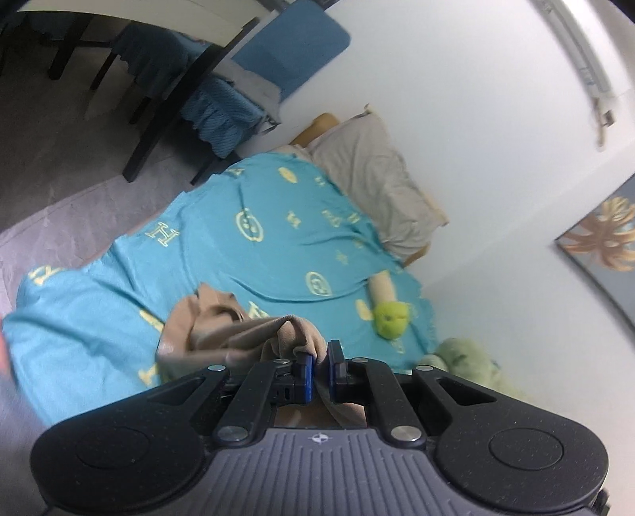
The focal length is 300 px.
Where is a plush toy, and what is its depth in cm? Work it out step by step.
Location: (391, 314)
Endpoints: (373, 307), (404, 302)
Apparent size = √((404 − 373)² + (307 − 302)²) = 31 px
Real size ≈ 9.2 cm
Depth = focal length × real size / apparent size = 300 × 9.2 / 31 = 89.0 cm
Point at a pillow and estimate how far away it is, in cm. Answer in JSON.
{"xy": [356, 154], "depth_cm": 116.9}
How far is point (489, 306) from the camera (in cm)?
123.1
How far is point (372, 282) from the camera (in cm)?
90.2
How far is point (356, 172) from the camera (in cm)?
119.0
